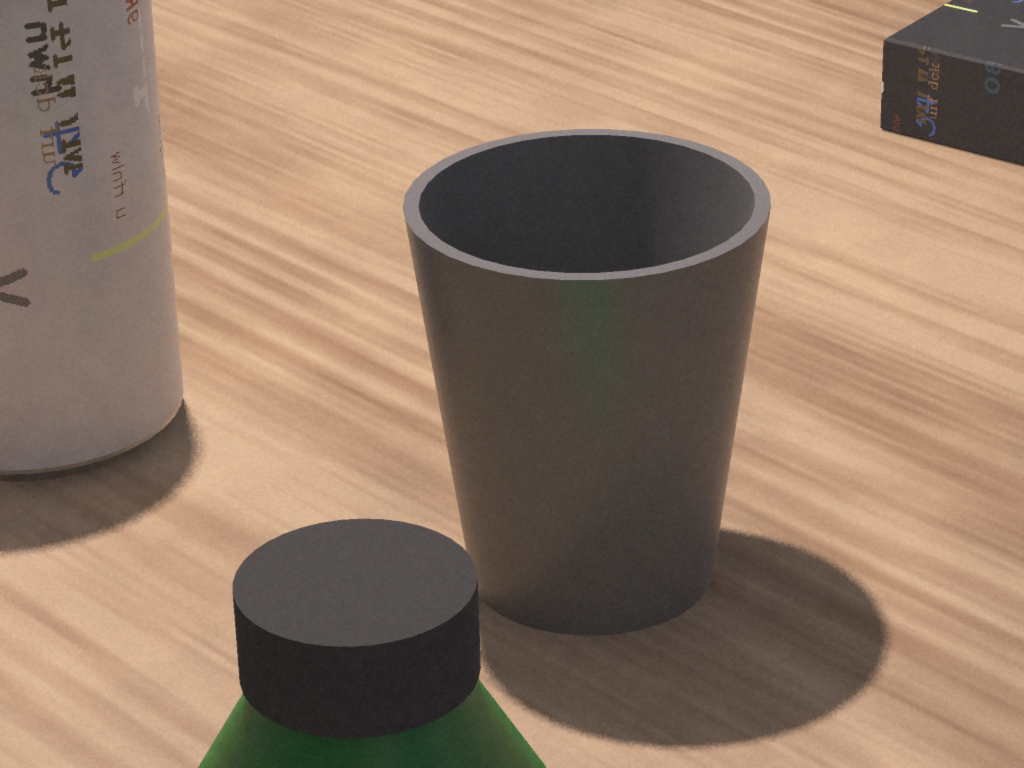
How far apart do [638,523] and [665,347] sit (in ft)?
0.131

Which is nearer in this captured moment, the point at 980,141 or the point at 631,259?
the point at 631,259

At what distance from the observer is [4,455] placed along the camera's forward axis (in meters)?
0.647

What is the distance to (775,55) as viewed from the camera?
0.866 m

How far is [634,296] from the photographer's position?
0.550 m

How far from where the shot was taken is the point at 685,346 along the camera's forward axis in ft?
1.841

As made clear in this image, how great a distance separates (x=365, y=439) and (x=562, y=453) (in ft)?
0.351

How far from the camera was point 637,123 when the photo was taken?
0.824m

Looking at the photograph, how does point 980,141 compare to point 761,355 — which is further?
point 980,141

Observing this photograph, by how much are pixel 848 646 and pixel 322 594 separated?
0.241 meters

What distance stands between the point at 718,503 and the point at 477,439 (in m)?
0.052

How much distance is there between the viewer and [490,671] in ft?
1.916

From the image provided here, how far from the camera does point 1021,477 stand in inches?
25.44

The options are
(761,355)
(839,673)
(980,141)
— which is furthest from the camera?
(980,141)

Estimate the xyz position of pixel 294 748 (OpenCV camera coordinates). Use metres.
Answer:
(-0.026, 0.044, 0.366)

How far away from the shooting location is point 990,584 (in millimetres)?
608

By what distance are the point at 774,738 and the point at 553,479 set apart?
6.4 centimetres

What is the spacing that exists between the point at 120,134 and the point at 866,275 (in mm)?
201

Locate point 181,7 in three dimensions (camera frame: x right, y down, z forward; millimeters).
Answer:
(-100, -113, 911)

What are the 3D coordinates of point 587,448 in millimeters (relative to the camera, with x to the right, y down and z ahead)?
(14, 12, 568)

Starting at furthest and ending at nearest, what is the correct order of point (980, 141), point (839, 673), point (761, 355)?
point (980, 141) > point (761, 355) > point (839, 673)

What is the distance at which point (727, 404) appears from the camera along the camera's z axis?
1.907 feet

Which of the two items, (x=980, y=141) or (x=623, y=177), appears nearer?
(x=623, y=177)
